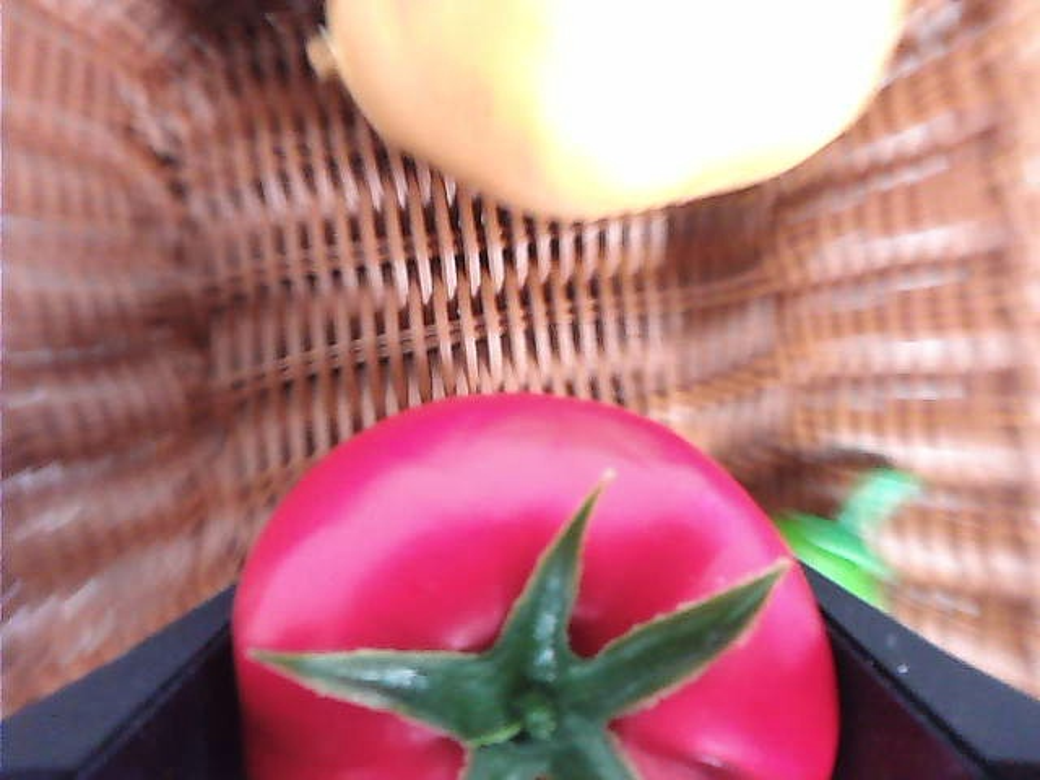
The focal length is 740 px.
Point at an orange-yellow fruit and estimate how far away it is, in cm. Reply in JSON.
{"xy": [564, 106], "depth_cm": 11.1}
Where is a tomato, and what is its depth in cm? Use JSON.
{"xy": [407, 545], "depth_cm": 7.2}
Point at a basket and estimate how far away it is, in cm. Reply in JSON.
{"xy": [239, 280], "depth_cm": 16.5}
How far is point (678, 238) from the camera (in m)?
0.173
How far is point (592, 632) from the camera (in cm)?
7.3
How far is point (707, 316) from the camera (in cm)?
17.7
